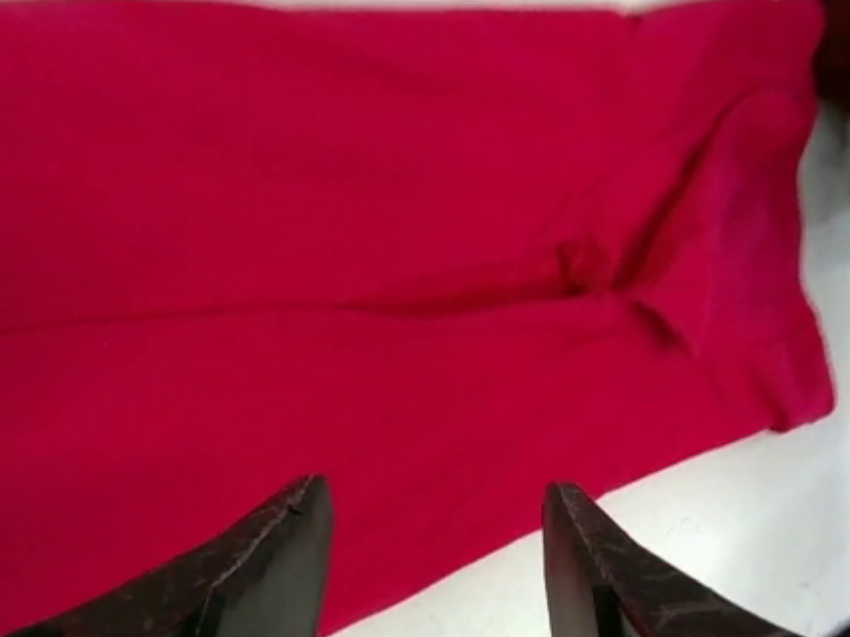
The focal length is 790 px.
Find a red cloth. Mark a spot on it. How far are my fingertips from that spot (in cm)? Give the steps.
Where the fingertips would meet: pixel (433, 499), depth ≈ 14.9 cm
Red cloth: pixel (181, 257), depth ≈ 23.3 cm
Ahead = object depth - fingertip depth = 23.3 - 14.9 = 8.4 cm
Right of the fingertips ≈ -7.8 cm
Down from the fingertips ≈ -6.2 cm
Total distance = sqrt(ahead^2 + right^2 + down^2) = sqrt(8.4^2 + (-7.8)^2 + (-6.2)^2) = 13.0 cm
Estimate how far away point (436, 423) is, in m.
0.305
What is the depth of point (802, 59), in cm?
42.9
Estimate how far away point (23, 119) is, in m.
0.199
